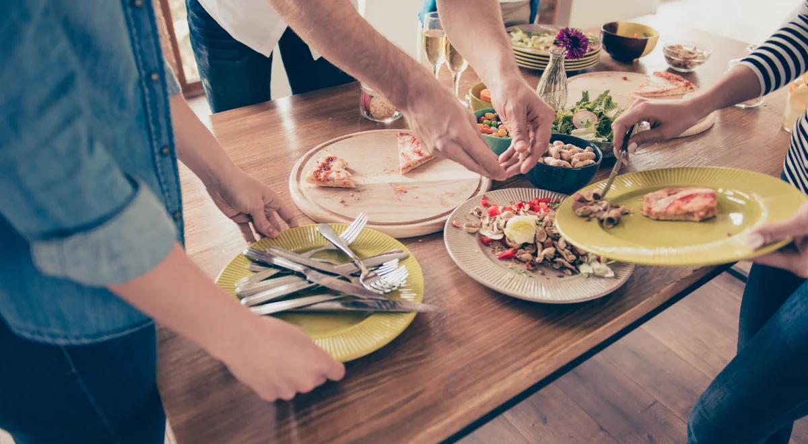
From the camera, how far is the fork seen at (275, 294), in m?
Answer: 0.769 metres
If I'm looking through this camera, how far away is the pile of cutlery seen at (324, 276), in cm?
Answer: 77.7 centimetres
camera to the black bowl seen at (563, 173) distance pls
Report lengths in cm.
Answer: 99.4 centimetres
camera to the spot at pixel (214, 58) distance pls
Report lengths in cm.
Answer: 144.7 centimetres
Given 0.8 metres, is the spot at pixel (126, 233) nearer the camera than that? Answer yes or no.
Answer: yes
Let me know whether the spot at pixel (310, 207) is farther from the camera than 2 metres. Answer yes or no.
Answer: no
